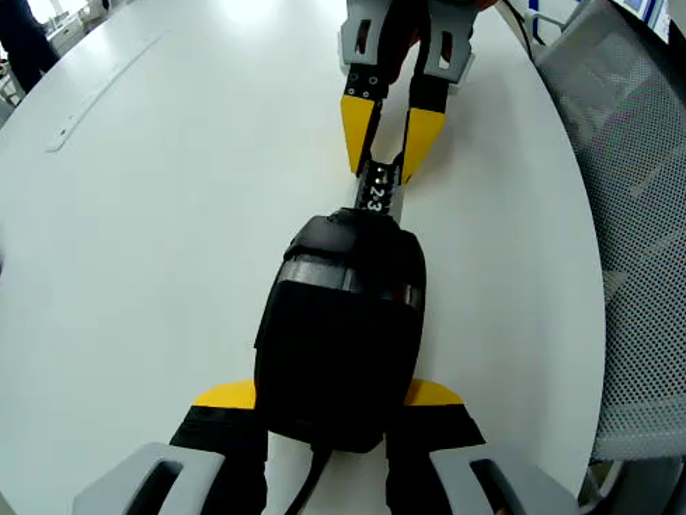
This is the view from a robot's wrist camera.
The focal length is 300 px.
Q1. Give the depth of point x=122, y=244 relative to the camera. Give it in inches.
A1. ~7.1 in

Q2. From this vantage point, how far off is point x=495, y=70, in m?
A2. ~0.257 m

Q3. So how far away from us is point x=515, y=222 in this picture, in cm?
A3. ~18.3 cm

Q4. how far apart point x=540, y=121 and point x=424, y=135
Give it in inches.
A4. ~6.7 in

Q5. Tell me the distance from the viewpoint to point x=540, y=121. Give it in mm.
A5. ~224 mm

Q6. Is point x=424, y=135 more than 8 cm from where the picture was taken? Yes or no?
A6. yes

